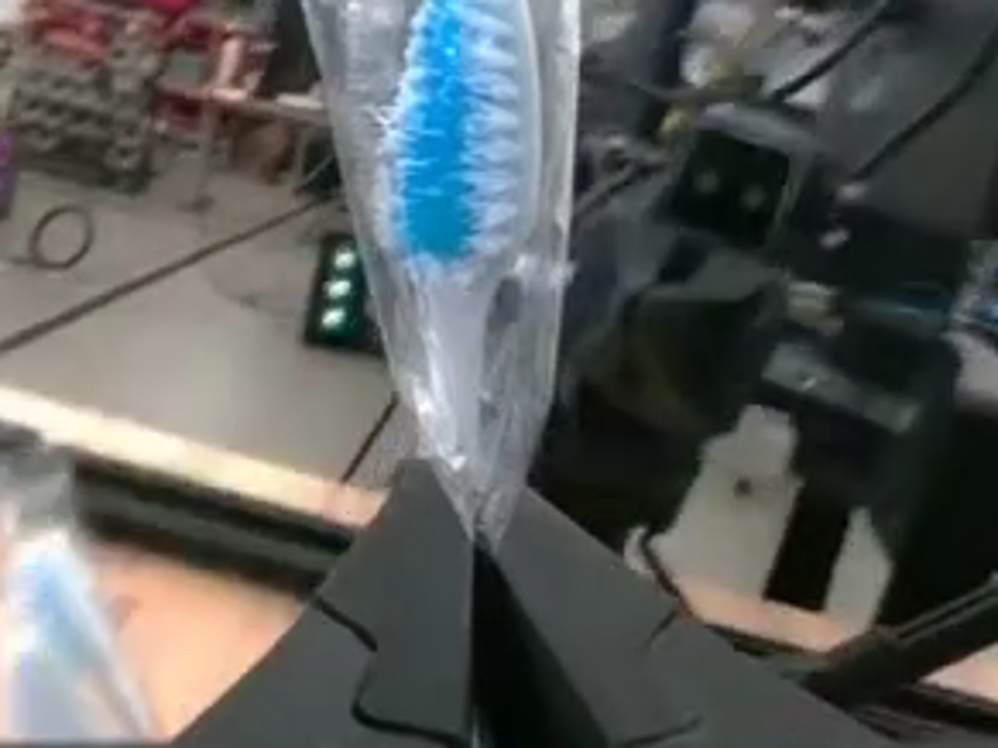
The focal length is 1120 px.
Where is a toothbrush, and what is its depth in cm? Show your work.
Pixel: (461, 142)
Endpoints: (382, 233), (529, 233)
Apparent size = 529 - 382 = 147 px
True size ~ 1.4 cm
Distance = focal length * true size / apparent size = 1120 * 1.4 / 147 = 10.7 cm
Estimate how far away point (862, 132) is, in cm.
105.8
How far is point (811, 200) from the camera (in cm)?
40.1
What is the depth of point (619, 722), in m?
0.062
